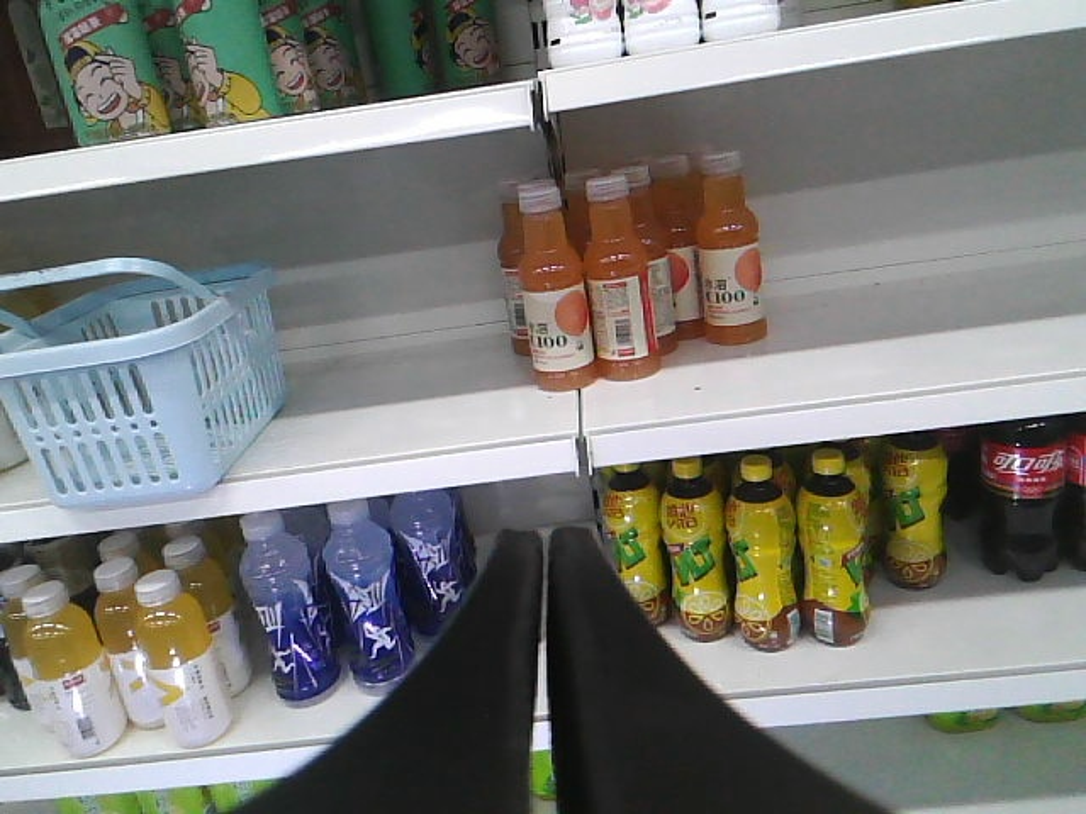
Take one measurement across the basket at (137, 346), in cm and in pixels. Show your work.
Physical span ≈ 20.8 cm
Opposite edges: (127, 258), (155, 500)
Span in the image = √((155 - 127)² + (500 - 258)²) = 244 px
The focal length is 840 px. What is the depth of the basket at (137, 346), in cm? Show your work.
Depth = focal length · physical span / span in the image = 840 · 20.8 / 244 = 71.6 cm
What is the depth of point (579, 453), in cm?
74.3
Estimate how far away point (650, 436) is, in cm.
72.8
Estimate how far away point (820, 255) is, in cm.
101.4
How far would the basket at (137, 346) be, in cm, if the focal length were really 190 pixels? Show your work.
Depth = focal length · physical span / span in the image = 190 · 20.8 / 244 = 16.2 cm
